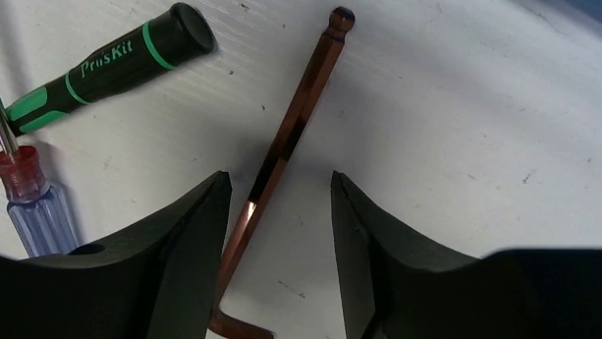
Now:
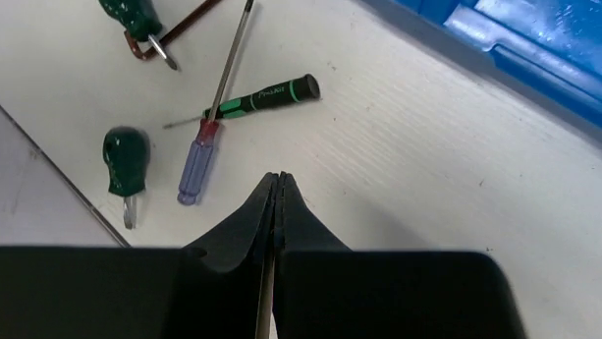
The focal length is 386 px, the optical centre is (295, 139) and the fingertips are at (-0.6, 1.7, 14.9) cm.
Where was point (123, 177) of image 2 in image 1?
out of view
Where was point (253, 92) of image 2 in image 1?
[69, 69]
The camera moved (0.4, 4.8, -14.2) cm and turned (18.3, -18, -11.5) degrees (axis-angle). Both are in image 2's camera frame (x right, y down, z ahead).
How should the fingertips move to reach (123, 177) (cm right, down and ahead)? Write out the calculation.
Match in image 1: out of view, so can't triangulate
Estimated depth ≈ 32.9 cm
Right of the camera = (x - centre x) * depth / focal length = (123 - 295) * 32.9 / 386 = -14.7 cm
Down from the camera = (y - centre y) * depth / focal length = (177 - 139) * 32.9 / 386 = 3.2 cm
Offset = (right, down, depth) - fingertips = (-14.7, 3.2, 32.9) - (-0.6, 1.7, 14.9) = (-14.1, 1.5, 18.0) cm
Between the fingers? no
